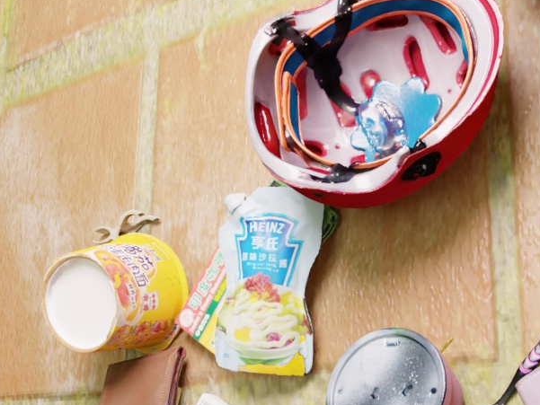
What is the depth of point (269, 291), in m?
0.819
